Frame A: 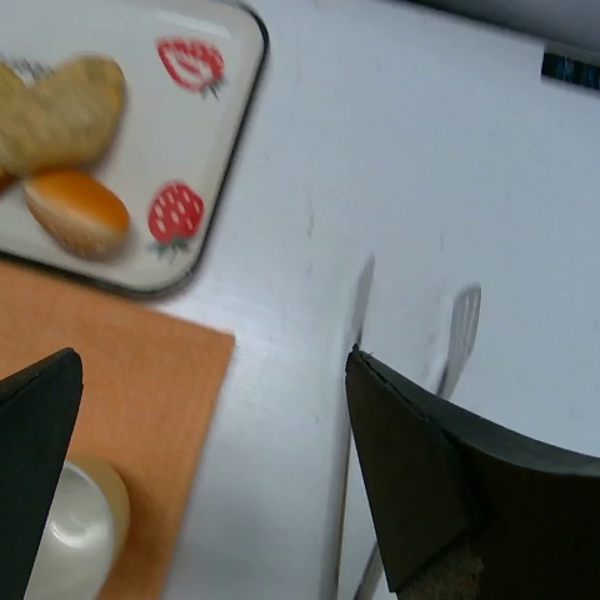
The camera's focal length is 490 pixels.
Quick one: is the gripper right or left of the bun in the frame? Right
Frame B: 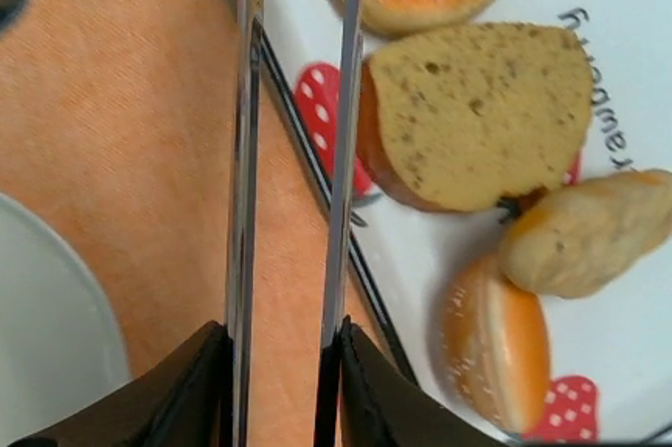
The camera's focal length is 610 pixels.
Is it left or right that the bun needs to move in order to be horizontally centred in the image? Left
